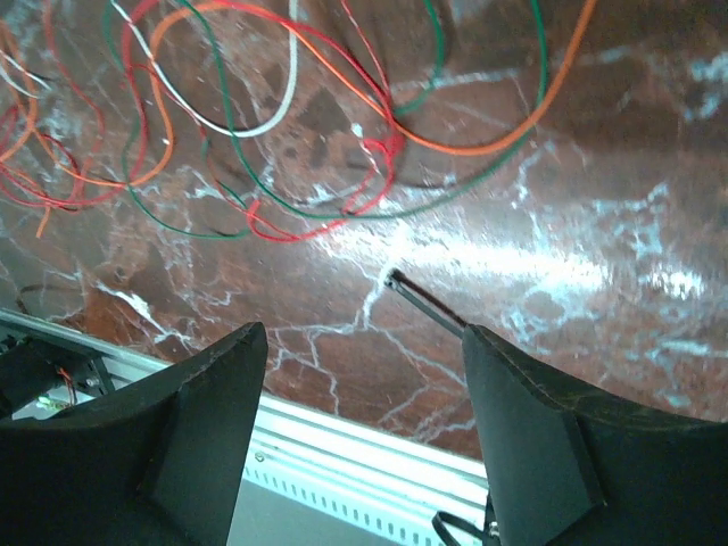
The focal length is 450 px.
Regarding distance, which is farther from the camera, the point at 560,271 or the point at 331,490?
the point at 331,490

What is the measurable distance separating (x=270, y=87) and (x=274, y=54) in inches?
0.67

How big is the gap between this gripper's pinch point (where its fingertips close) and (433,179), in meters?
0.11

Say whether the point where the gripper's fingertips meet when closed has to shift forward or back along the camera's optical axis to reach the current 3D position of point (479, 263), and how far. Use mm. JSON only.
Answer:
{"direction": "forward", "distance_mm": 83}

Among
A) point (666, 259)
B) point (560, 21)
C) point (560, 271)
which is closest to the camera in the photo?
point (560, 21)

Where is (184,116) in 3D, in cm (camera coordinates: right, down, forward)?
(-11.2, -9.8, 27.2)

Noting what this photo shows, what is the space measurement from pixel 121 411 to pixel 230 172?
0.23 meters

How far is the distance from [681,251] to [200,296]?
31.0 cm

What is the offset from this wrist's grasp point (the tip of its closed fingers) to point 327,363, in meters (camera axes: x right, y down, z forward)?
(-0.023, 0.044, 0.171)

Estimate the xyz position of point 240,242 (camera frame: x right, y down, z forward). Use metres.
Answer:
(-0.085, -0.023, 0.302)

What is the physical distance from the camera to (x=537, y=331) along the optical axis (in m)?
0.23

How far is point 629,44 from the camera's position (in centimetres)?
16.4

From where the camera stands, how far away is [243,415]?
0.394 feet

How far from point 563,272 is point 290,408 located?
0.24 metres

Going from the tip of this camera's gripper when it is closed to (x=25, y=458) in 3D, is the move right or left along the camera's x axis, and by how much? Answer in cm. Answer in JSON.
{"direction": "left", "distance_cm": 3.1}

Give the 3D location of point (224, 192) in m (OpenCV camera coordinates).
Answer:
(-0.092, -0.054, 0.287)

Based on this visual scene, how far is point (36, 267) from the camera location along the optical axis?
447mm

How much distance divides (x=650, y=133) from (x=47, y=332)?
59.3 cm

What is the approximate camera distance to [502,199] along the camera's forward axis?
21.1 cm

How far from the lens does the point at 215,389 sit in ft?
0.32

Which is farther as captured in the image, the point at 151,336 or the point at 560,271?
the point at 151,336

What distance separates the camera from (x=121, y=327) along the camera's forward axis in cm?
42.7

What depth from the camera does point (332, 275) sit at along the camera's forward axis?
11.00 inches

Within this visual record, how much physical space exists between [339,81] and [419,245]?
9.3 cm

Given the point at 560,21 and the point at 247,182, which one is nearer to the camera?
the point at 560,21

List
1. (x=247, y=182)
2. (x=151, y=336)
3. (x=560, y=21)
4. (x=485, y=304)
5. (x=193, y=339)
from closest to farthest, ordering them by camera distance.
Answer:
(x=560, y=21) < (x=485, y=304) < (x=247, y=182) < (x=193, y=339) < (x=151, y=336)

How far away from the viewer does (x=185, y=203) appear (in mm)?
307
